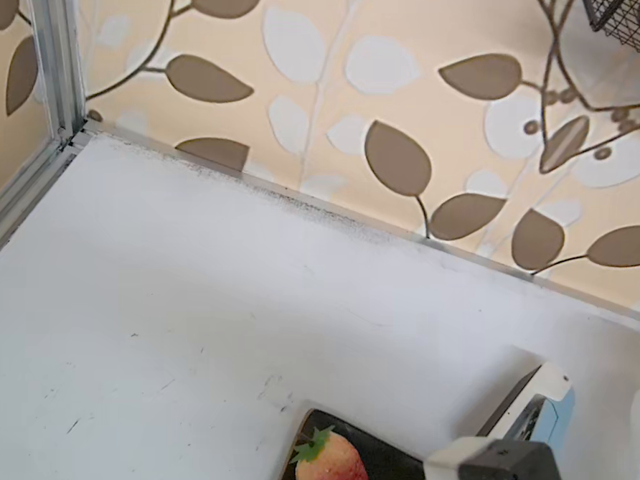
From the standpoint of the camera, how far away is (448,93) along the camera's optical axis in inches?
21.76

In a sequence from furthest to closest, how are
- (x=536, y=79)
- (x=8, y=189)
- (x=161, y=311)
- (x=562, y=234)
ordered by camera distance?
(x=562, y=234) > (x=8, y=189) > (x=536, y=79) > (x=161, y=311)

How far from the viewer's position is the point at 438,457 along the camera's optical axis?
20.1cm

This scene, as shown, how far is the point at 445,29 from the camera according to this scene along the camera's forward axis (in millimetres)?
507

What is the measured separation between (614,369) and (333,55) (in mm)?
494

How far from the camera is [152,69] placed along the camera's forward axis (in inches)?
23.26

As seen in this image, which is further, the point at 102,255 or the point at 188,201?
the point at 188,201

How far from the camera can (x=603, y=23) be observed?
0.329 m

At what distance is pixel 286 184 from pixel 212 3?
23.1cm

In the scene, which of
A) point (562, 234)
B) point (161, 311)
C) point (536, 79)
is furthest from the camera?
point (562, 234)

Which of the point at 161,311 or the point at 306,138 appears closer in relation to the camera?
the point at 161,311

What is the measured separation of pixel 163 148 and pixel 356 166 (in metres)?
0.264

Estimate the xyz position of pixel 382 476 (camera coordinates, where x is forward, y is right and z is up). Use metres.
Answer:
(0.420, 0.054, -0.196)

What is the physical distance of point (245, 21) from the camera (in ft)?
1.760

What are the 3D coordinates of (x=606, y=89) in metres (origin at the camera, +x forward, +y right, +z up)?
(0.523, 0.299, 0.147)

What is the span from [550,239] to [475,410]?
0.880ft

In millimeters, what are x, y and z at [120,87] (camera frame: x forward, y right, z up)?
(616, -259, 182)

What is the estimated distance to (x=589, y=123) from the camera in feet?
1.799

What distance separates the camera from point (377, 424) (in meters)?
0.470

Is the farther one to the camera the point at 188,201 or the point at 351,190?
the point at 351,190

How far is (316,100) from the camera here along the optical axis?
58.3cm

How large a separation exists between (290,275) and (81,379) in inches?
9.47

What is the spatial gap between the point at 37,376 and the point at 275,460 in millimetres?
220
